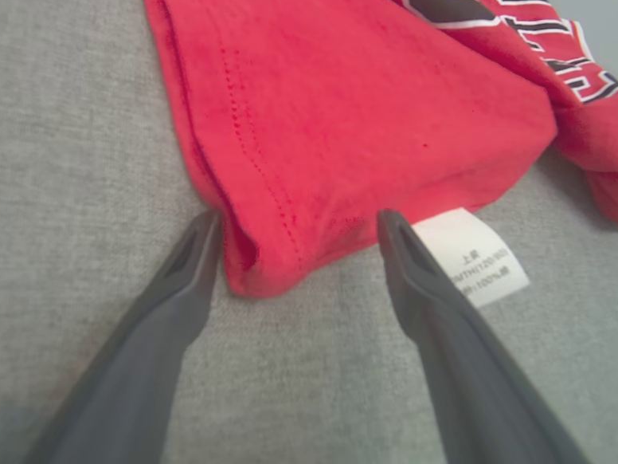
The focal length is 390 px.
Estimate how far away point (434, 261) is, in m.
0.086
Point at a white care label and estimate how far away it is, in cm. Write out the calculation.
Position in the image: (475, 256)
Edges: (441, 213), (504, 296)
Apparent span = sqrt((504 - 441)^2 + (296 - 213)^2) = 104 px
Actual span ≈ 3.1 cm
Distance from the camera = focal length * actual span / apparent span = 390 * 3.1 / 104 = 11.6 cm
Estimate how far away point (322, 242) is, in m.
0.104
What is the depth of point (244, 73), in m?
0.117
